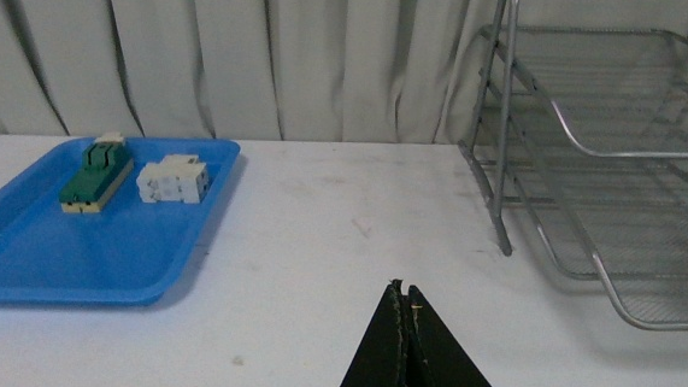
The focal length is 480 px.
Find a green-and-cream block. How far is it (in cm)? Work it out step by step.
Pixel: (95, 174)
Edges: (68, 213), (123, 139)
Size in pixels = sqrt((123 - 68)**2 + (213 - 139)**2) = 92 px
Physical size ~ 12.2 cm
Distance from the camera = focal length * physical size / size in pixels = 480 * 12.2 / 92 = 63.7 cm
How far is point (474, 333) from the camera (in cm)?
43.1
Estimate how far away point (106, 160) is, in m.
0.621
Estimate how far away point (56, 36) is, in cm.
66.5
